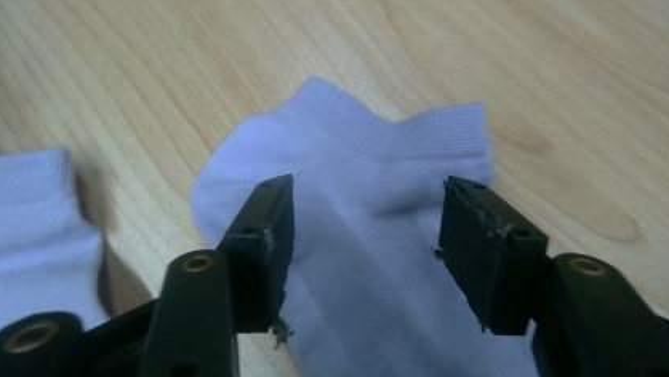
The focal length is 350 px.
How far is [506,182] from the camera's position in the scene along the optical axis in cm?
12.6

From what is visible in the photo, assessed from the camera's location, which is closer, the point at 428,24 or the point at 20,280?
the point at 20,280

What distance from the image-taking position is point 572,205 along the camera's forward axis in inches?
4.84

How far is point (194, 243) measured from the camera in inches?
4.62

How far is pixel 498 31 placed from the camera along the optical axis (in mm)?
146

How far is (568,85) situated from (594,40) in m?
0.027

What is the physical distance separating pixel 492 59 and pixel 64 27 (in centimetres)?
17.9

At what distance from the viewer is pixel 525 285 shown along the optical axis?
6.8 centimetres

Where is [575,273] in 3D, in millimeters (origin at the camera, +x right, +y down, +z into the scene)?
(43, 15, 61)

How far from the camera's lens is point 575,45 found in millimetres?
144

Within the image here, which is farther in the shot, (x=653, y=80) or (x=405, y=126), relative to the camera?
(x=653, y=80)

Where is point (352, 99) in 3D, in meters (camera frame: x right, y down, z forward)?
(0.007, -0.034, 0.134)

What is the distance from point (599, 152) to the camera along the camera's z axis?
0.129 metres

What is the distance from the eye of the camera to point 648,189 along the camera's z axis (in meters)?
0.125

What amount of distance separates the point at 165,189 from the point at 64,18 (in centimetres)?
9.4

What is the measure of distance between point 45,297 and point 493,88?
0.556 ft

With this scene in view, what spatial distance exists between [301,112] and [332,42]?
0.041 metres

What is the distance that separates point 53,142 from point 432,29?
0.156 meters

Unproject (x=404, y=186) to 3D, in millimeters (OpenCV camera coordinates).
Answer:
(21, -1, 105)

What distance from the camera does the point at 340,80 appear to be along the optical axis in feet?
0.454

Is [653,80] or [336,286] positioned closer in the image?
[336,286]
